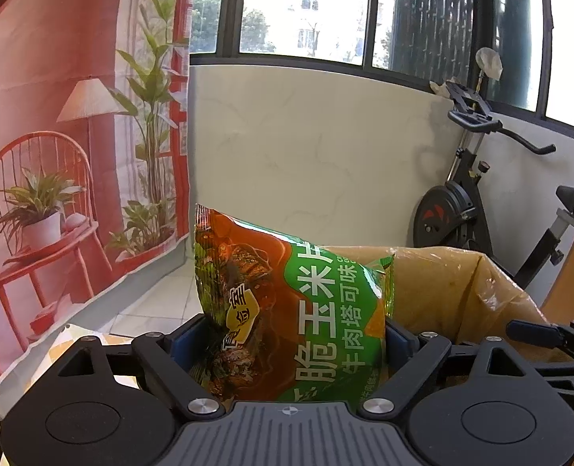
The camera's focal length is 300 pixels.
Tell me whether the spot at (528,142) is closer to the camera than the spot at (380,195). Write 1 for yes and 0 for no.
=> 1
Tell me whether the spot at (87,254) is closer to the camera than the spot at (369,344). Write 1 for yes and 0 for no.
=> 0
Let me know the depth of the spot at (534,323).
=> 17.7cm
